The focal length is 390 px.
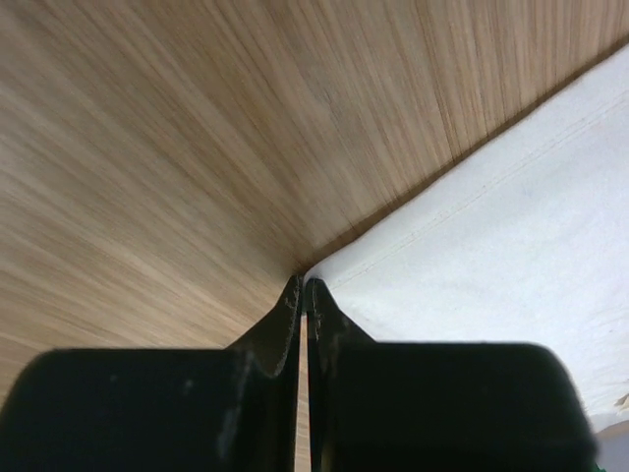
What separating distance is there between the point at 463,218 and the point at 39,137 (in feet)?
0.429

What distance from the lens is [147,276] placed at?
13.3cm

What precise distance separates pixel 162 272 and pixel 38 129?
59 millimetres

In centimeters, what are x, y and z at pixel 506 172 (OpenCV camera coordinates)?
(6.4, -2.2, 12.9)

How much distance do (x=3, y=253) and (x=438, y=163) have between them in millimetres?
134

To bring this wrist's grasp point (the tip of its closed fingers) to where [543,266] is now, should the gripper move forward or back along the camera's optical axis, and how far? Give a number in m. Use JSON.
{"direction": "forward", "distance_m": 0.030}

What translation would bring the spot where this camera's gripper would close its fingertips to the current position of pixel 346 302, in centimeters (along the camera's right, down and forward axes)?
(1.7, 0.9, 1.5)

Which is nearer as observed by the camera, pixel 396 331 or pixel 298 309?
pixel 298 309

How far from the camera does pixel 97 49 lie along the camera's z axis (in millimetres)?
79

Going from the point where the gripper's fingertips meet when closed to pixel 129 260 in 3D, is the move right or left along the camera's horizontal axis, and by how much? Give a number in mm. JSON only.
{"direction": "left", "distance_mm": 57}

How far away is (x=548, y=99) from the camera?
11.2 centimetres

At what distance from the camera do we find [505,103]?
0.360ft

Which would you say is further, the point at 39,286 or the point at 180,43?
the point at 39,286

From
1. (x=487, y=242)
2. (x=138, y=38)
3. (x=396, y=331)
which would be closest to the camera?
(x=138, y=38)

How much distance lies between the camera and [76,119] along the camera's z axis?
0.089 meters

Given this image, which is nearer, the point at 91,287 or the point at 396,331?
the point at 91,287

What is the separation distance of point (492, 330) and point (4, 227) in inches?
8.97

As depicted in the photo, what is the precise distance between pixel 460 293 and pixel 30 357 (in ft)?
0.607

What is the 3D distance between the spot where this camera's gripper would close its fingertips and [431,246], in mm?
51

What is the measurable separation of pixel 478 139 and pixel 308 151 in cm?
5.3

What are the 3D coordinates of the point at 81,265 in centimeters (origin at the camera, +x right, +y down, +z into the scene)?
(-7.5, 0.9, 12.2)

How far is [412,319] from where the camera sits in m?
0.189

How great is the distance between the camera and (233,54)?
0.085 meters

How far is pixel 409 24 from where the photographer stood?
88 millimetres

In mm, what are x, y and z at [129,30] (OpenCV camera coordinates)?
(-38, -42, 78)

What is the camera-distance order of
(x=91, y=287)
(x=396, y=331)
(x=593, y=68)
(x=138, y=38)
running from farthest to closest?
1. (x=396, y=331)
2. (x=91, y=287)
3. (x=593, y=68)
4. (x=138, y=38)

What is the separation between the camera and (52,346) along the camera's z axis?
150 millimetres
